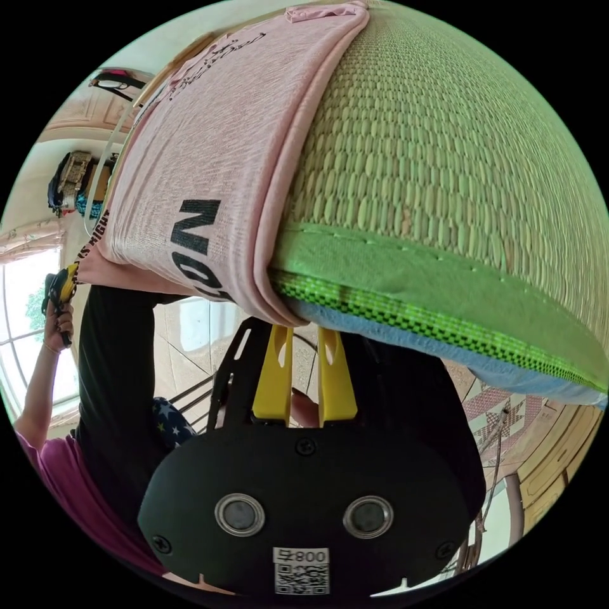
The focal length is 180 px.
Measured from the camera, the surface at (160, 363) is 128.0 cm away.
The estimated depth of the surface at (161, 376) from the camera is 132.4 cm.
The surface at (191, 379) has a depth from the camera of 111.7 cm.
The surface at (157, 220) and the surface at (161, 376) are 193.1 cm apart.
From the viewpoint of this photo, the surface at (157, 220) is 8.3 cm away.
